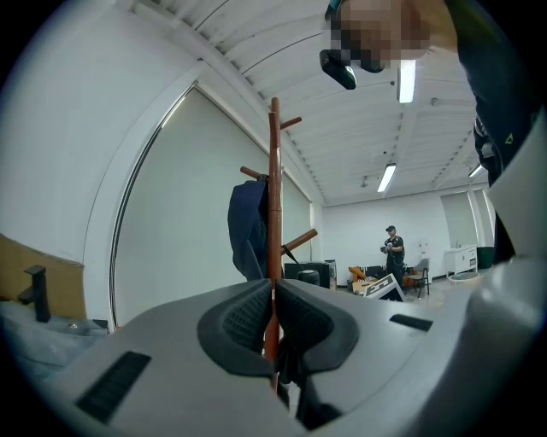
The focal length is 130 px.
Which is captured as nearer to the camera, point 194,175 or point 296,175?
point 194,175

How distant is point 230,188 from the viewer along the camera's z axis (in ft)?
4.00

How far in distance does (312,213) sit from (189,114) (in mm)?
3431

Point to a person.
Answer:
(392,247)

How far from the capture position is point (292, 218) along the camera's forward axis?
2.44 meters

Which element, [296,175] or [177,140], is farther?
[296,175]

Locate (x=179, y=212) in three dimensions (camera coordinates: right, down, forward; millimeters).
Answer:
(-652, -37, 794)

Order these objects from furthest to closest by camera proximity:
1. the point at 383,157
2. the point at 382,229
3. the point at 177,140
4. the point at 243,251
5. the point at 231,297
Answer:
1. the point at 382,229
2. the point at 383,157
3. the point at 177,140
4. the point at 243,251
5. the point at 231,297

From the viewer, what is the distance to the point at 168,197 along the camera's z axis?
731 millimetres

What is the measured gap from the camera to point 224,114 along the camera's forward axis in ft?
3.92

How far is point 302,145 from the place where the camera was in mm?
2157

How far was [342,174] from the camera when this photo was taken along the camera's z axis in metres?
2.93

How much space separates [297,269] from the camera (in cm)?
107.2

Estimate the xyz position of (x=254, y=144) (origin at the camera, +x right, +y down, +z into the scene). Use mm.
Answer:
(-256, -1011, 1642)

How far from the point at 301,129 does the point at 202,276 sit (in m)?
2.33

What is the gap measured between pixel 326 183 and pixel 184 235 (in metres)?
3.50

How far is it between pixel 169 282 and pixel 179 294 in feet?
0.36

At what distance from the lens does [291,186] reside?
2.61m
